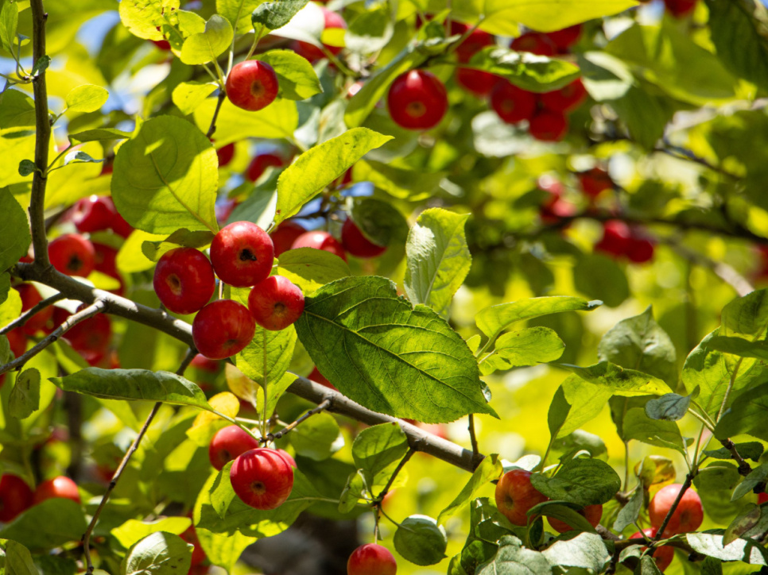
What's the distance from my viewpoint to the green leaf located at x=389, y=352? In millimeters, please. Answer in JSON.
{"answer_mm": 378}
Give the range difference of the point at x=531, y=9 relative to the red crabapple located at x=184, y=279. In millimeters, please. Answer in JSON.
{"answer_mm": 146}
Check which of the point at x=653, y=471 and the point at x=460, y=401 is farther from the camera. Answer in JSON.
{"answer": "point at x=653, y=471"}
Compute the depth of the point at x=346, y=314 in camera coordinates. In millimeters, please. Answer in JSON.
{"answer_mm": 384}
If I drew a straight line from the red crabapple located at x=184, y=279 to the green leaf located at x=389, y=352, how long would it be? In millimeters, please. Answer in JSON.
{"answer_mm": 82}
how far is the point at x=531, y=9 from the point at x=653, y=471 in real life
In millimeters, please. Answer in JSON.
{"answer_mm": 243}
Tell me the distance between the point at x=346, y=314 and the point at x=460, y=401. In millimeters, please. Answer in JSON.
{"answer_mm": 55}
